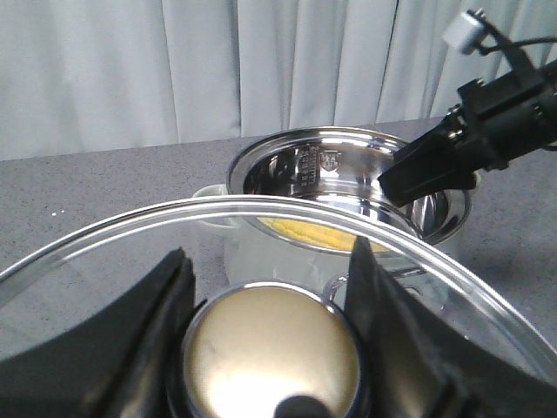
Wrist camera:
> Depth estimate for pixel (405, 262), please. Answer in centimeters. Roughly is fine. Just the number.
19
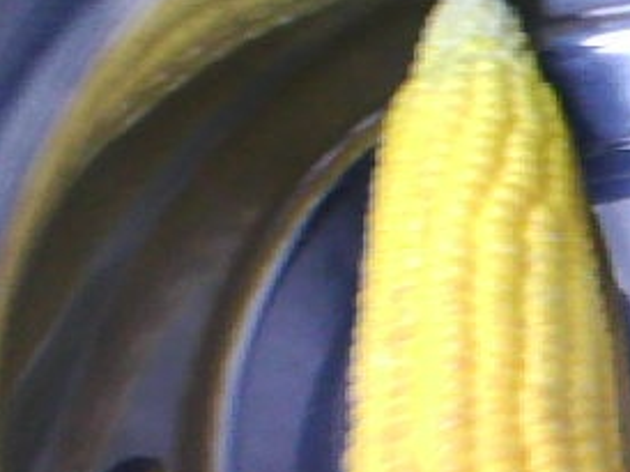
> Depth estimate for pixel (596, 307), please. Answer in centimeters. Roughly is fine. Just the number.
21
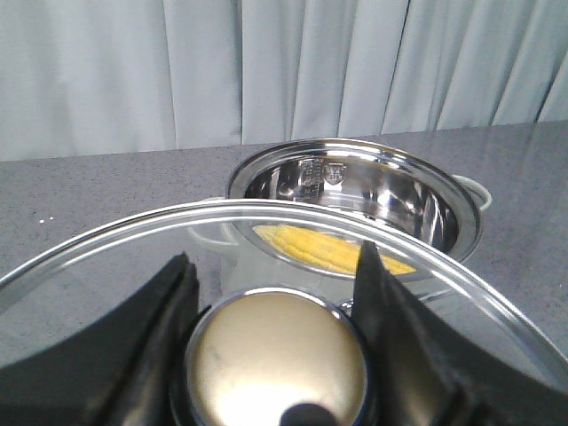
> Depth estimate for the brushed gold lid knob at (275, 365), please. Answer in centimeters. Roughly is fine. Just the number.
9
